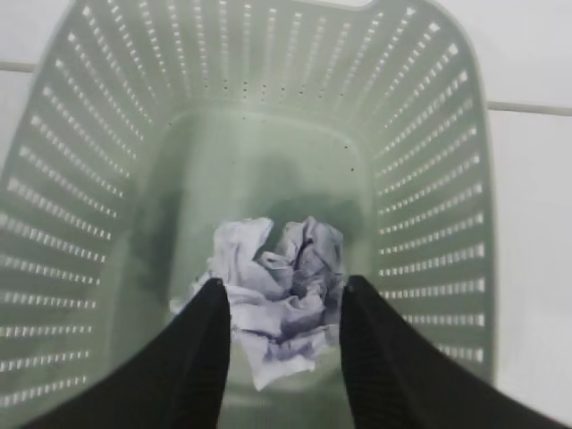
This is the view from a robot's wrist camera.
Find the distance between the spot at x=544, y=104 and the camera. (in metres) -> approx. 0.258 m
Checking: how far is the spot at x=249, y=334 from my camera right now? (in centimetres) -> approx. 16.4 cm
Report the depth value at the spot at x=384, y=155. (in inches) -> approx. 8.7 in
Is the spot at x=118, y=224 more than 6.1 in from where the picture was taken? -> yes
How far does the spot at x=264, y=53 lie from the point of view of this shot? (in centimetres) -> approx. 20.2 cm
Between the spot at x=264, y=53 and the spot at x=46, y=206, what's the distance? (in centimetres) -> approx. 11.2 cm
